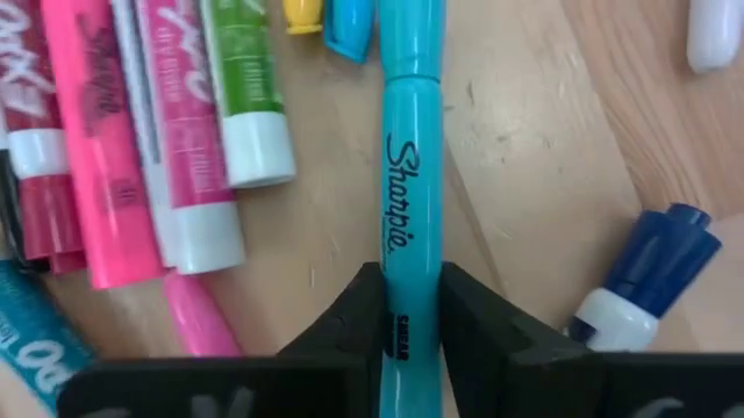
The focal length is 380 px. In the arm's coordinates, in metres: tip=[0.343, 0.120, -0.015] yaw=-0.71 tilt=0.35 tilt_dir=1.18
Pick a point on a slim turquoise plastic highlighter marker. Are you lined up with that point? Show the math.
Slim turquoise plastic highlighter marker: pixel (409, 174)
Where the gripper would land: (410, 275)
Gap right in the picture ≈ 0.000 m
Gap up in the picture ≈ 0.028 m
Picture right, in the arm's axes = (cos(yaw), sin(yaw)) = (cos(-0.71), sin(-0.71)) = (0.758, -0.652)
Picture up, in the arm's axes = (-sin(yaw), cos(yaw)) = (0.652, 0.758)
Move = gap right · picture right + gap up · picture up = 0.000 · (0.758, -0.652) + 0.028 · (0.652, 0.758) = (0.018, 0.021) m
New position = tip + move = (0.343, 0.120) + (0.018, 0.021) = (0.361, 0.141) m
Length of the move = √(0.018² + 0.021²) = 0.028 m
Lined up (within 0.02 m)? 0.028 ≥ 0.02, so no
